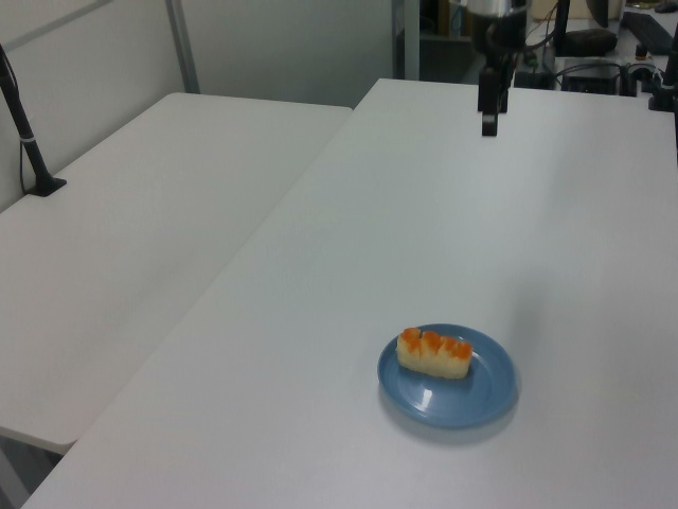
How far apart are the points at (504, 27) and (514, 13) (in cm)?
2.4
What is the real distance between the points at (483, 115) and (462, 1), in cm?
16.1
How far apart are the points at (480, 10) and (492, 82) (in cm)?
9.6
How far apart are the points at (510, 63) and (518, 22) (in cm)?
7.3
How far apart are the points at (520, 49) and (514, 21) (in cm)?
4.3
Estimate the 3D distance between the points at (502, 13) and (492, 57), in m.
0.06
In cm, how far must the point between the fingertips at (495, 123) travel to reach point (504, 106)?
4.6
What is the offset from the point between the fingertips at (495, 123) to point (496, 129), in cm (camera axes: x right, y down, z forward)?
-1.0, 1.9, -4.7
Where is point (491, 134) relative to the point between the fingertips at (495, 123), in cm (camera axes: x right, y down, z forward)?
-1.7, 2.5, -4.6
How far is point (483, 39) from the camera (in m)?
0.90
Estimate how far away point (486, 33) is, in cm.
88.8
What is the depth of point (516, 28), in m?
0.88
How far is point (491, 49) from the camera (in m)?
0.90
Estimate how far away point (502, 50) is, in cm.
89.3
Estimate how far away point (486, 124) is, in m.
0.94
